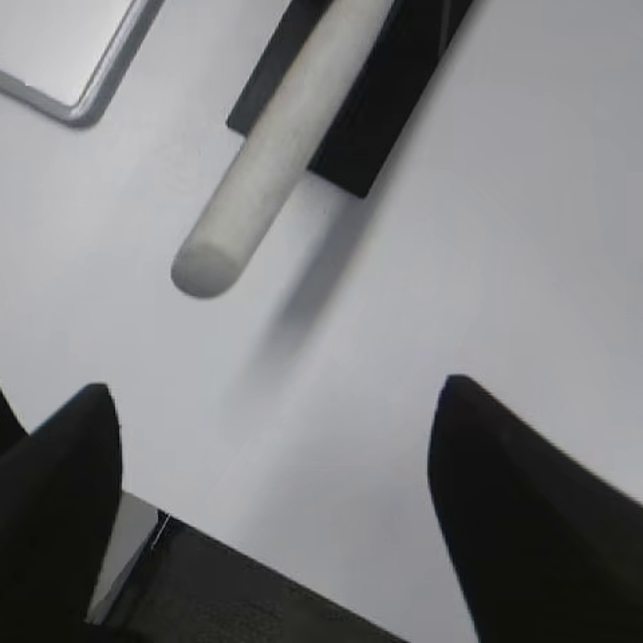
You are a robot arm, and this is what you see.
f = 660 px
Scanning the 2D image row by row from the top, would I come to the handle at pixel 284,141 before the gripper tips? Yes.
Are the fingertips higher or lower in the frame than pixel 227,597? Higher.
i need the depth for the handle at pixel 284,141 17.9 cm.
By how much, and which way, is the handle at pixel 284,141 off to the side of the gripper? Right 0.3 cm.
